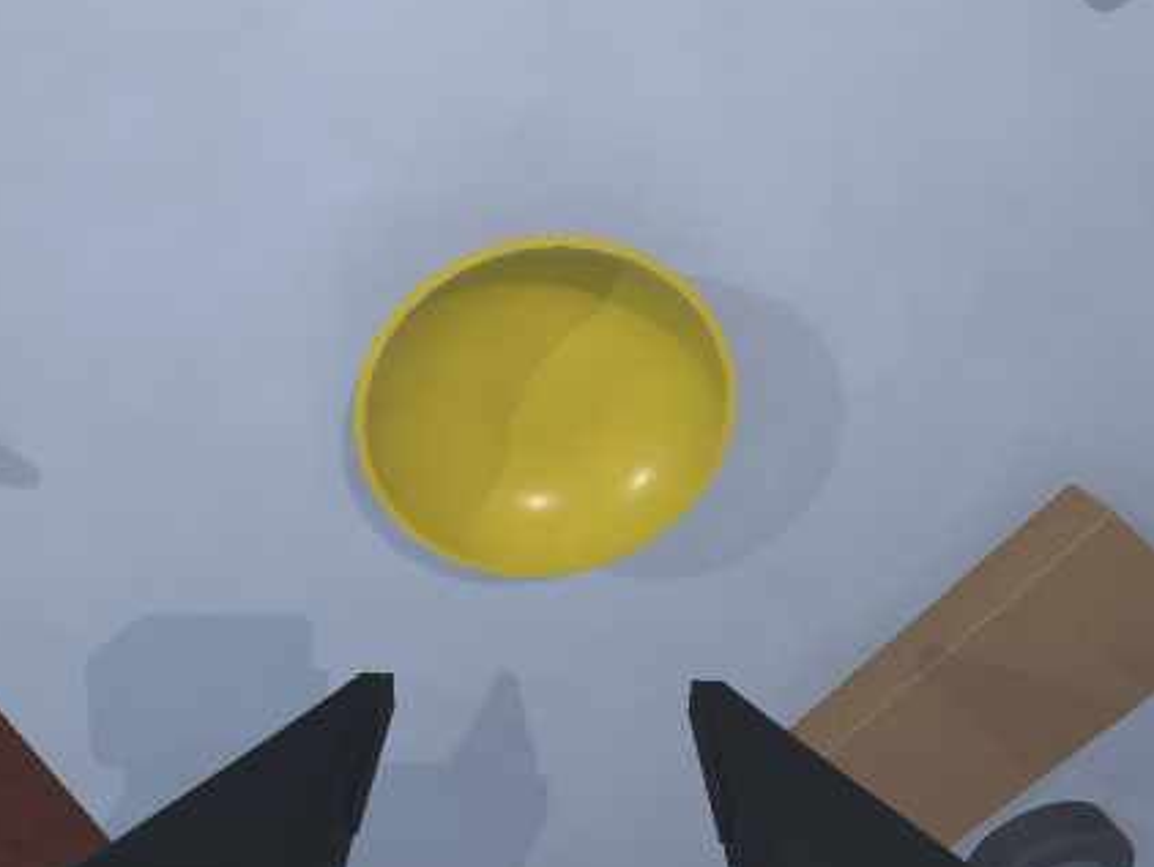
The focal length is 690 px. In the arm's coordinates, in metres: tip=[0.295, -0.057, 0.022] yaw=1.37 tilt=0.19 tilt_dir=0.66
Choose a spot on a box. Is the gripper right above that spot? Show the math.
Box: at (1015, 668)
Going straight down, the gripper lands at: (497, 406)
Gap right in the picture ≈ 0.224 m
Gap up in the picture ≈ -0.132 m
Picture right, in the arm's axes = (cos(yaw), sin(yaw)) = (cos(1.37), sin(1.37)) = (0.199, 0.980)
Picture up, in the arm's axes = (-sin(yaw), cos(yaw)) = (-0.980, 0.199)
Move = gap right × picture right + gap up × picture up = 0.224 × (0.199, 0.980) + (-0.132) × (-0.980, 0.199) = (0.174, 0.193) m
New position = tip + move = (0.295, -0.057) + (0.174, 0.193) = (0.469, 0.136) m
Distance to move = √(0.174² + 0.193²) = 0.260 m
Lined up (within 0.02 m)? 0.260 ≥ 0.02, so no
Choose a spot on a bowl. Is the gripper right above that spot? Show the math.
Bowl: at (545, 406)
Going straight down, the gripper lands at: (497, 406)
Gap right in the picture ≈ 0.016 m
Gap up in the picture ≈ -0.001 m
Picture right, in the arm's axes = (cos(yaw), sin(yaw)) = (cos(1.37), sin(1.37)) = (0.199, 0.980)
Picture up, in the arm's axes = (-sin(yaw), cos(yaw)) = (-0.980, 0.199)
Move = gap right × picture right + gap up × picture up = 0.016 × (0.199, 0.980) + (-0.001) × (-0.980, 0.199) = (0.004, 0.015) m
New position = tip + move = (0.295, -0.057) + (0.004, 0.015) = (0.299, -0.042) m
Distance to move = √(0.004² + 0.015²) = 0.016 m
Lined up (within 0.02 m)? 0.016 < 0.02, so yes
